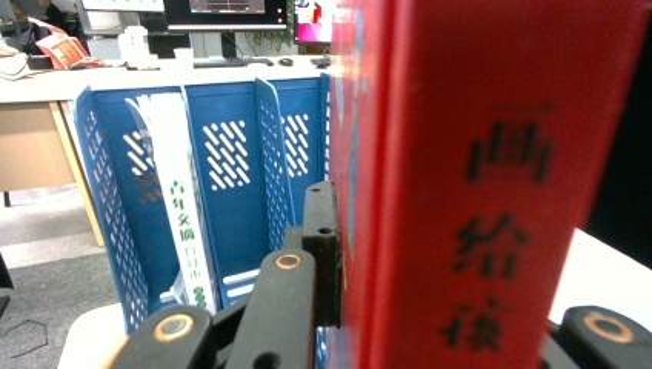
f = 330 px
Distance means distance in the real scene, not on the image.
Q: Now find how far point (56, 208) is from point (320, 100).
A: Around 2.023 metres.
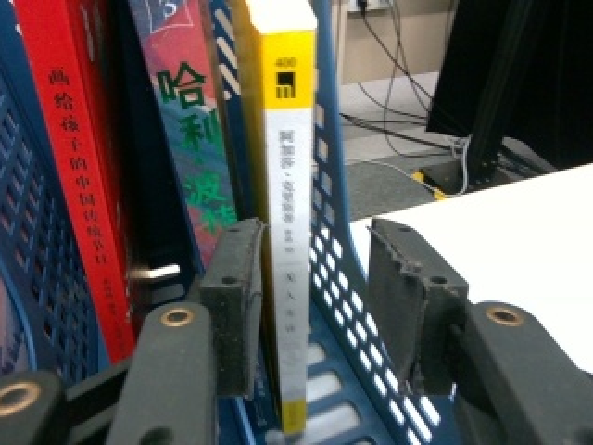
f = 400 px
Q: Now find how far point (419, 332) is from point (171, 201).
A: Around 0.284 metres.
